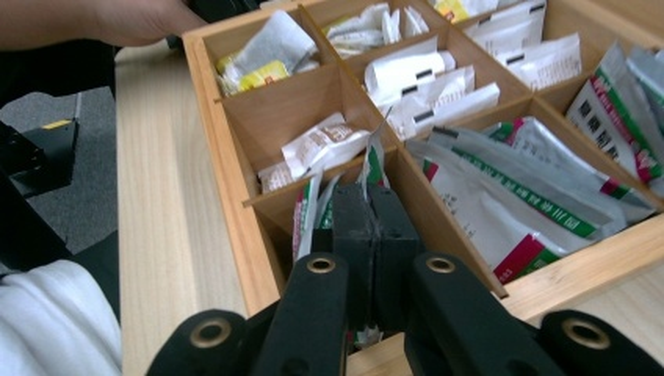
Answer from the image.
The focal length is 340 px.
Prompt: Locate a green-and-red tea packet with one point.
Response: (371, 160)

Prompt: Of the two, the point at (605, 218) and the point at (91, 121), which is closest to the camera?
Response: the point at (605, 218)

